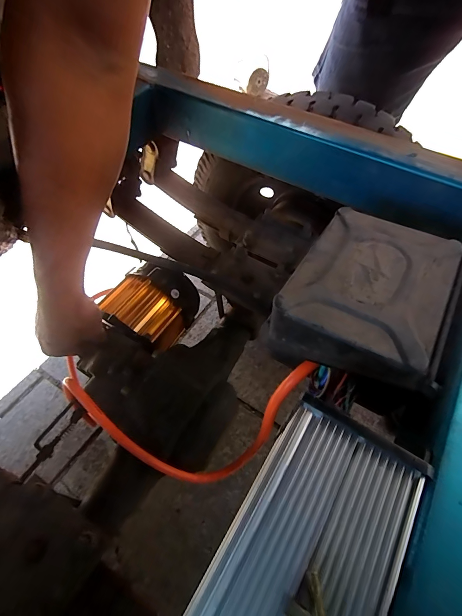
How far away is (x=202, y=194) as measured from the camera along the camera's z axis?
58.9cm

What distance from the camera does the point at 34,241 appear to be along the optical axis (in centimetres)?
31.2

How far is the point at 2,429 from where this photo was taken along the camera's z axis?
696 millimetres

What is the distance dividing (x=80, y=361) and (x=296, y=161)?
16.31 inches

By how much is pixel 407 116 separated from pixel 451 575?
693mm

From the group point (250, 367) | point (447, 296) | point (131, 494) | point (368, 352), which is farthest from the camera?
point (250, 367)

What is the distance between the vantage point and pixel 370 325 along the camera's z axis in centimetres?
23.1

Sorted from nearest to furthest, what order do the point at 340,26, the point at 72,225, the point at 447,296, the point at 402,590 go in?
the point at 402,590 → the point at 447,296 → the point at 72,225 → the point at 340,26

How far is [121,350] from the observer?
1.490 ft

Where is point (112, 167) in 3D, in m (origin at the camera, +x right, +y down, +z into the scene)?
(-0.111, -0.132, 0.299)

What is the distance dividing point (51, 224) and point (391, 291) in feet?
1.000

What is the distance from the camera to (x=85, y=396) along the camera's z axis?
1.215 ft

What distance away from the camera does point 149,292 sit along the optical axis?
51.1 centimetres

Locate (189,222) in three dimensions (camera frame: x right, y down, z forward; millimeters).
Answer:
(-138, -286, 1058)

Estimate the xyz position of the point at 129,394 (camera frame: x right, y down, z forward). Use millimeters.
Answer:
(-130, 110, 405)

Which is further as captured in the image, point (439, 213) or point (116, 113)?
point (439, 213)

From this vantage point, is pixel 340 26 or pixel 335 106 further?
pixel 340 26

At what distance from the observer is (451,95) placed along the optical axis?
52.3 centimetres

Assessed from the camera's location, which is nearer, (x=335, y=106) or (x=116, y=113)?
(x=116, y=113)

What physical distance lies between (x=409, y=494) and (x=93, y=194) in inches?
13.03

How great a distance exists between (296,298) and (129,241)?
0.577 metres

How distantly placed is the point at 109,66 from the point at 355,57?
444 millimetres

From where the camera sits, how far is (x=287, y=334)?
10.30 inches
